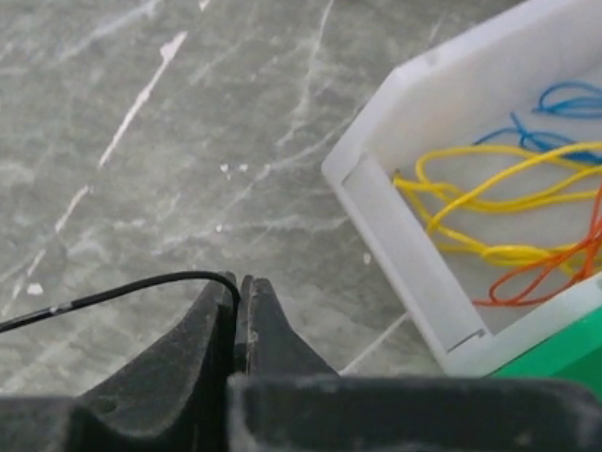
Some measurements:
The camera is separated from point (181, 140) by 35.8 centimeters.
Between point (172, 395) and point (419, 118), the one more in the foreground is point (172, 395).
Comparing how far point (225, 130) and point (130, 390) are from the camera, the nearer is point (130, 390).
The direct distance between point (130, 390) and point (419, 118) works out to 23.1 centimeters.
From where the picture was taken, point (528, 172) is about 32.1 centimeters away.
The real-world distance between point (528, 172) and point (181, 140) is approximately 18.7 centimeters.
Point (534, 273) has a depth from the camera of 30.1 centimeters.
